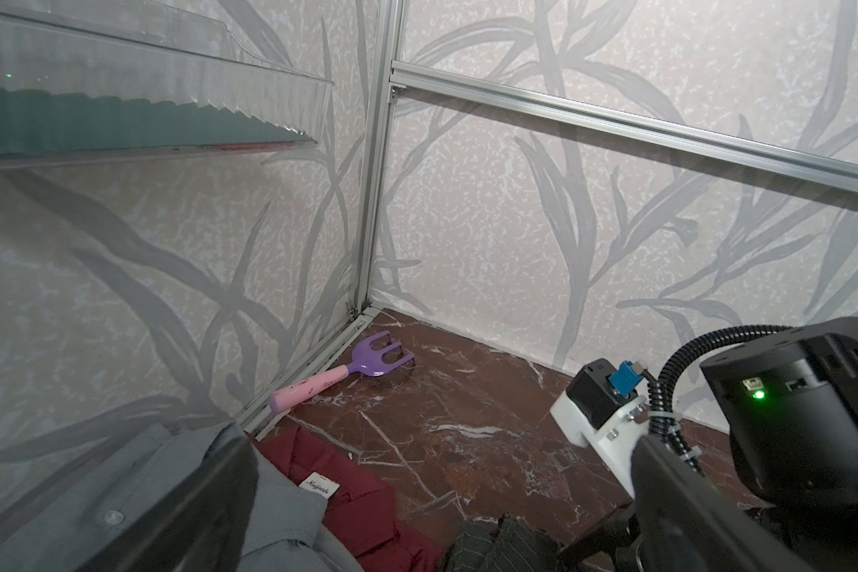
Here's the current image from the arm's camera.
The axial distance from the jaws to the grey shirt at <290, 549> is 3.1 inches.
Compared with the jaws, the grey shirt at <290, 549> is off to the left.
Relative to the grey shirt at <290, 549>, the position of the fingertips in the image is higher.
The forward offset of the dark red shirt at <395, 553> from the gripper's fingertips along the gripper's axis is 4.8 inches.
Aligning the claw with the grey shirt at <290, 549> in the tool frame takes 4.0 inches to the left and 7.7 inches down.
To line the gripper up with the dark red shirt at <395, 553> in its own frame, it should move 1.6 inches to the left and 11.2 inches down.
